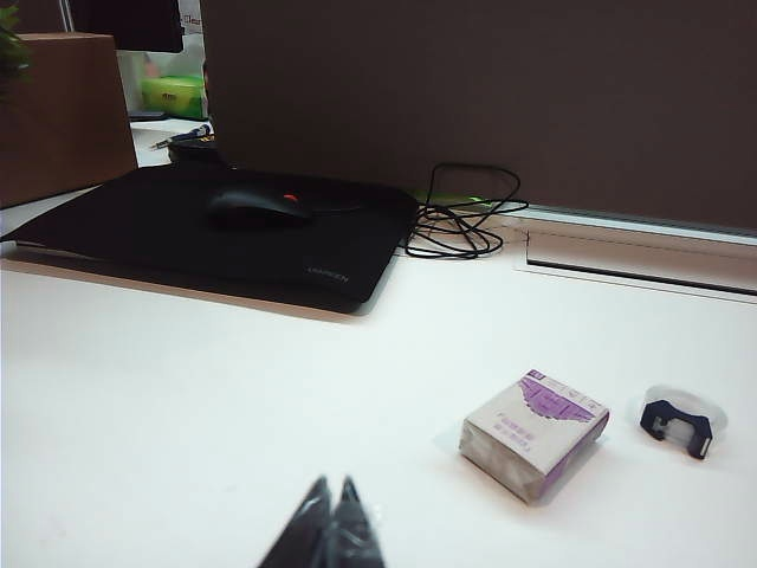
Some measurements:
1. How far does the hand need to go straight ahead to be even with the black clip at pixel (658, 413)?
19.2cm or so.
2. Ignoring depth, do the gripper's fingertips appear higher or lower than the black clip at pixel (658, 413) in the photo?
The gripper's fingertips are lower in the photo.
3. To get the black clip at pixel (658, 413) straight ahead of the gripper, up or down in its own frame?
It's down in the gripper's frame.
